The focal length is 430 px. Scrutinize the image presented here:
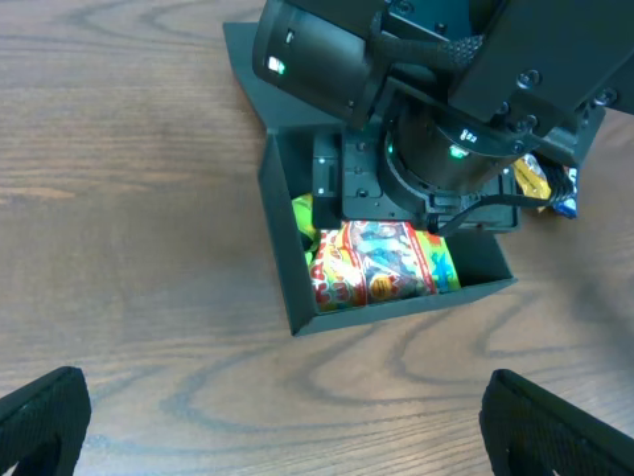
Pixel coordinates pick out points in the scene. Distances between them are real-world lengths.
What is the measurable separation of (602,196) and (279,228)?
44.4 centimetres

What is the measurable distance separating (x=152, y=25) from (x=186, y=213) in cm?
26.8

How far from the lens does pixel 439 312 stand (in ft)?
1.498

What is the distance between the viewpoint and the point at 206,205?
440mm

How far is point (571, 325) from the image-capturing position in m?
0.492

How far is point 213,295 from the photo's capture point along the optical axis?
40.3 cm

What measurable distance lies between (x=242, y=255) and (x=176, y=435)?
0.172 m

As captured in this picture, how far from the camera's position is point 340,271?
39.3 centimetres

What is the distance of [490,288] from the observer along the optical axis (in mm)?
408

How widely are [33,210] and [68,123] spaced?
107 millimetres

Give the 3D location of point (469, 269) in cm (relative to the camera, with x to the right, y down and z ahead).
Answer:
(15.8, 3.2, 46.2)

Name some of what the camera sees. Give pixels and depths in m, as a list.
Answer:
- container wall [398,304]: 0.380 m
- bag [377,262]: 0.406 m

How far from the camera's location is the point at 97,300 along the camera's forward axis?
37.4 cm

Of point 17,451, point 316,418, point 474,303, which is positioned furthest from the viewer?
point 474,303

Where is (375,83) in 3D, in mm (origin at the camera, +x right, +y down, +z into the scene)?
(23, -63, 177)

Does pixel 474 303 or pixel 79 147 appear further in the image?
pixel 474 303

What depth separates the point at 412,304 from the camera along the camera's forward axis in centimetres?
39.5

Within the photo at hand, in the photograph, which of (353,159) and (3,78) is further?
(3,78)
